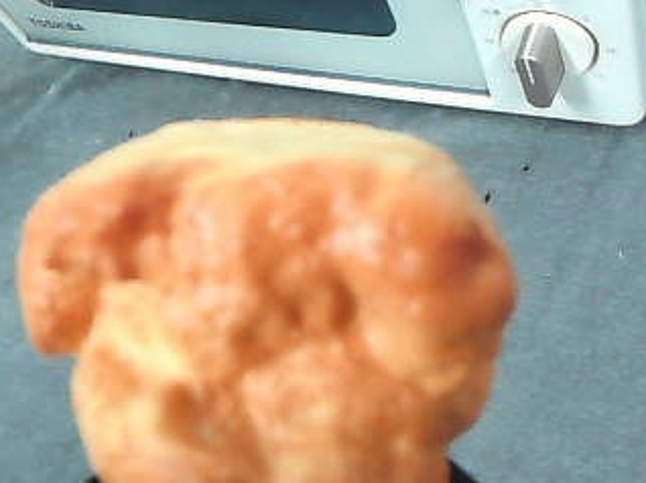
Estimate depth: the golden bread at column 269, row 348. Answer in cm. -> 7.9 centimeters.
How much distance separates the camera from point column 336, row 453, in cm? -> 7.7 centimeters.
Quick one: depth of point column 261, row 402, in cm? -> 7.8 centimeters.
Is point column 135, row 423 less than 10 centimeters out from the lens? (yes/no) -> Yes.
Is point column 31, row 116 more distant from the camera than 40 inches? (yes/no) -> No.
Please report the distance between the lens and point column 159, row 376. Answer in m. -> 0.078 meters.
